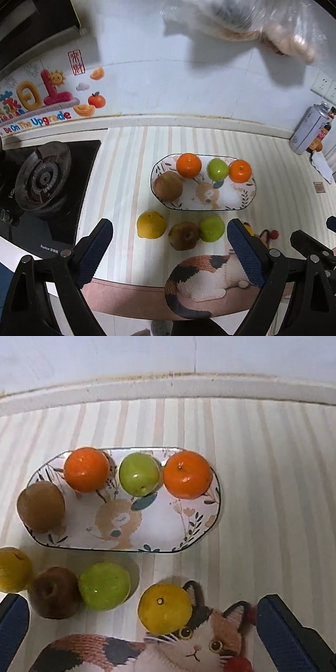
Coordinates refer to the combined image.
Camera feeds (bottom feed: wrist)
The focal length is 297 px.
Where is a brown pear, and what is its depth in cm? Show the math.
Location: (40, 507)
Endpoints: (39, 481), (42, 534)
Size in the image = sqrt((42 - 39)**2 + (534 - 481)**2) = 53 px
Physical size ~ 6.8 cm
Distance = focal length * physical size / size in the image = 297 * 6.8 / 53 = 38.1 cm
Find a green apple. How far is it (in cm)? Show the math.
Location: (140, 473)
Endpoints: (140, 452), (140, 497)
Size in the image = 497 - 452 = 45 px
Physical size ~ 5.9 cm
Distance = focal length * physical size / size in the image = 297 * 5.9 / 45 = 38.9 cm
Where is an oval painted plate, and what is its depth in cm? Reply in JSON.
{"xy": [206, 520], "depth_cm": 36.5}
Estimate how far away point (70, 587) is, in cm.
32.5
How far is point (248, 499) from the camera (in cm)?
39.2
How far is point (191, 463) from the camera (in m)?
0.359
